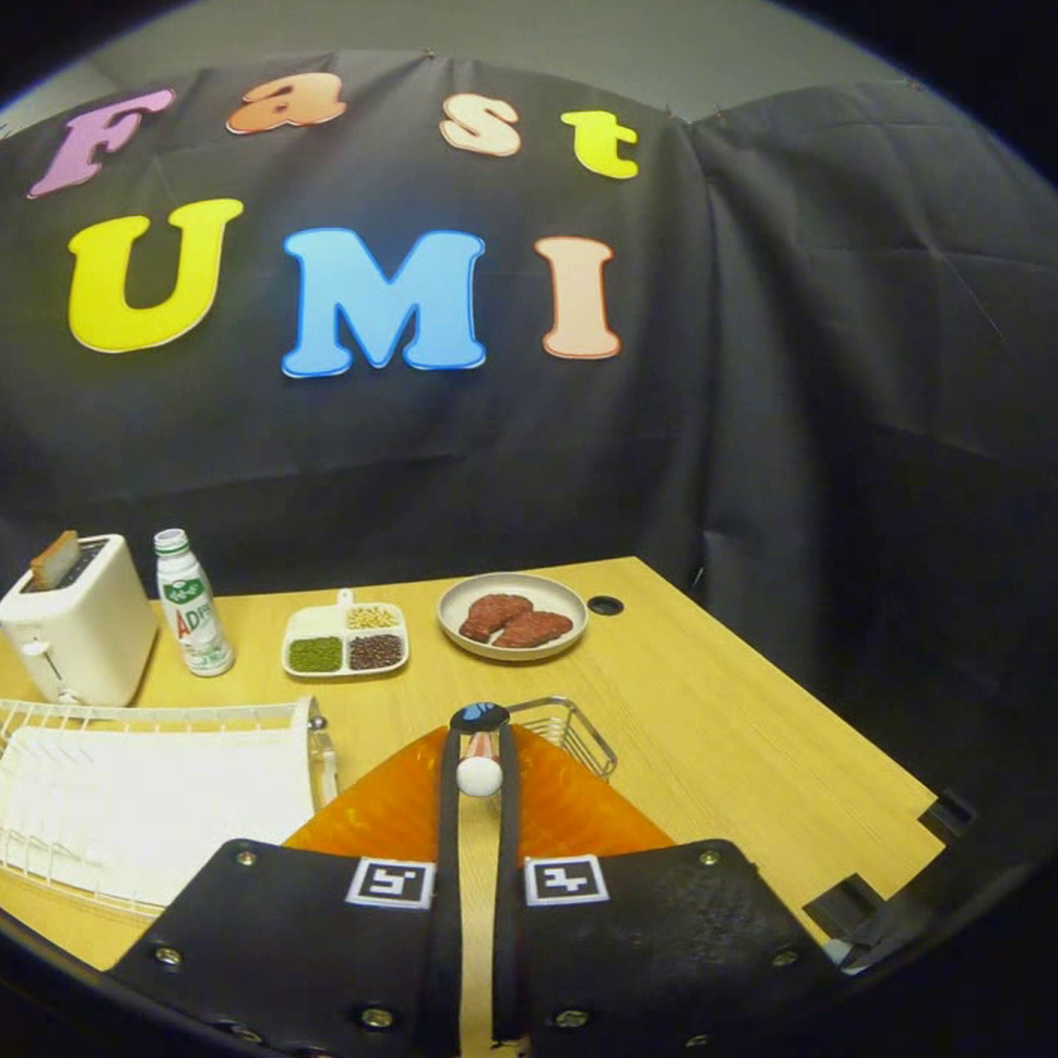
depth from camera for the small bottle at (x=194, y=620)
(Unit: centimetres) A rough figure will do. Somewhere near 46 centimetres.
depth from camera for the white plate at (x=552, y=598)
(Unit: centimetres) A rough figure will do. Somewhere near 65 centimetres.
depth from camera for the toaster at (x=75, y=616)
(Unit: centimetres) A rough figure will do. Somewhere near 34 centimetres.
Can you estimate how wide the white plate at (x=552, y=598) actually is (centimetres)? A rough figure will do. I'd put it at 19 centimetres.
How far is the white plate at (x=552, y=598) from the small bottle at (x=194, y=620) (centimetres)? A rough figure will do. That's roughly 45 centimetres.
